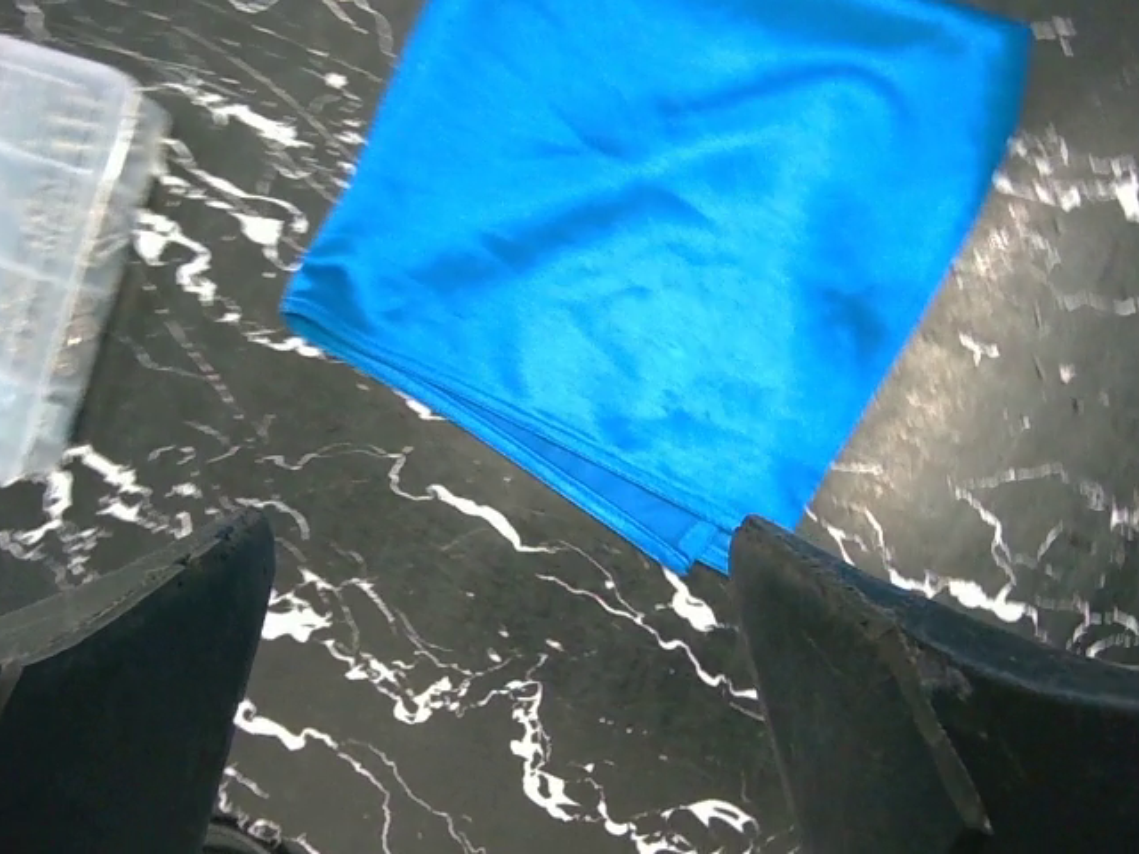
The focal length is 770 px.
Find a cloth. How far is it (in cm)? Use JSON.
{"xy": [643, 232], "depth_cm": 33.9}
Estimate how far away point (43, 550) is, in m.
0.40
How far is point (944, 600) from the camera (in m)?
0.32
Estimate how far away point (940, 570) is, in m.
0.32
